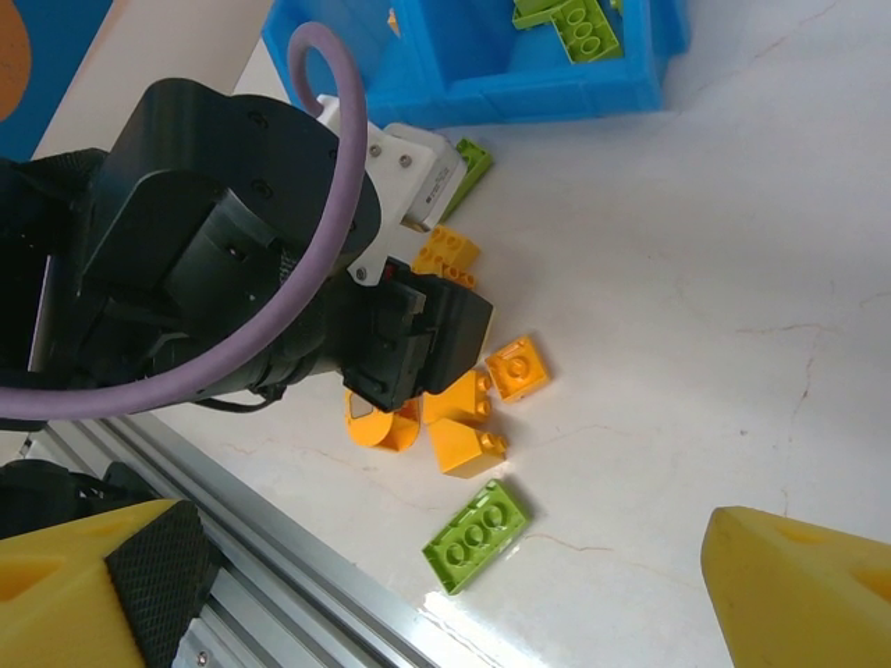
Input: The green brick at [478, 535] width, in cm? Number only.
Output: 3.5
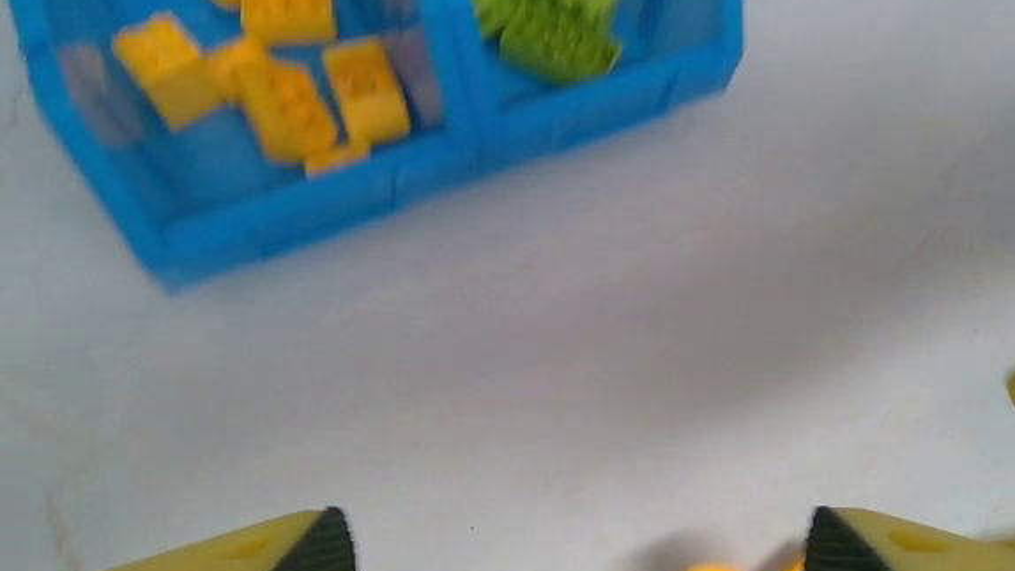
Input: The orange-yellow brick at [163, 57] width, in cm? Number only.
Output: 3.4
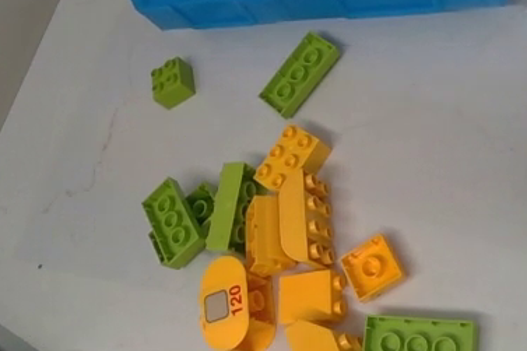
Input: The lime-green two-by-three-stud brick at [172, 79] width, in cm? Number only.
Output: 4.0
